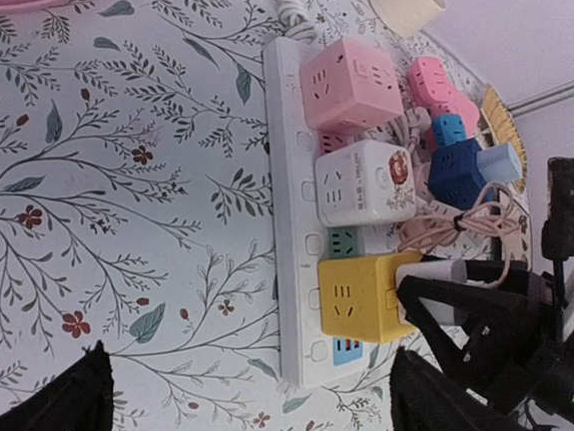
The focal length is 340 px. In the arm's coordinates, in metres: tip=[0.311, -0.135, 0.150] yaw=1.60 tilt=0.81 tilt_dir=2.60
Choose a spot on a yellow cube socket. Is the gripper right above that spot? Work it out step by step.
Yellow cube socket: pixel (359, 302)
Going straight down, the gripper lands at: (147, 316)
Gap right in the picture ~ 0.123 m
Gap up in the picture ~ 0.009 m
Picture right, in the arm's axes = (cos(yaw), sin(yaw)) = (cos(1.60), sin(1.60)) = (-0.029, 1.000)
Picture up, in the arm's axes = (-sin(yaw), cos(yaw)) = (-1.000, -0.029)
Move = gap right * picture right + gap up * picture up = 0.123 * (-0.029, 1.000) + 0.009 * (-1.000, -0.029) = (-0.013, 0.123) m
Goal = tip + move = (0.311, -0.135) + (-0.013, 0.123) = (0.298, -0.012) m
Distance to move = sqrt((-0.013)**2 + 0.123**2) = 0.124 m
Lined up (within 0.02 m)? 0.124 >= 0.02, so no
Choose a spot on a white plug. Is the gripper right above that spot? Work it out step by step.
White plug: pixel (364, 178)
Going straight down, the gripper lands at: (147, 316)
Gap right in the picture ~ 0.119 m
Gap up in the picture ~ 0.092 m
Picture right, in the arm's axes = (cos(yaw), sin(yaw)) = (cos(1.60), sin(1.60)) = (-0.029, 1.000)
Picture up, in the arm's axes = (-sin(yaw), cos(yaw)) = (-1.000, -0.029)
Move = gap right * picture right + gap up * picture up = 0.119 * (-0.029, 1.000) + 0.092 * (-1.000, -0.029) = (-0.095, 0.116) m
Goal = tip + move = (0.311, -0.135) + (-0.095, 0.116) = (0.216, -0.019) m
Distance to move = sqrt((-0.095)**2 + 0.116**2) = 0.150 m
Lined up (within 0.02 m)? 0.150 >= 0.02, so no
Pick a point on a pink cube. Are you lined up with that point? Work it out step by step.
Pink cube: pixel (350, 84)
Going straight down, the gripper lands at: (147, 316)
Gap right in the picture ~ 0.114 m
Gap up in the picture ~ 0.162 m
Picture right, in the arm's axes = (cos(yaw), sin(yaw)) = (cos(1.60), sin(1.60)) = (-0.029, 1.000)
Picture up, in the arm's axes = (-sin(yaw), cos(yaw)) = (-1.000, -0.029)
Move = gap right * picture right + gap up * picture up = 0.114 * (-0.029, 1.000) + 0.162 * (-1.000, -0.029) = (-0.165, 0.109) m
Goal = tip + move = (0.311, -0.135) + (-0.165, 0.109) = (0.146, -0.026) m
Distance to move = sqrt((-0.165)**2 + 0.109**2) = 0.198 m
Lined up (within 0.02 m)? 0.198 >= 0.02, so no
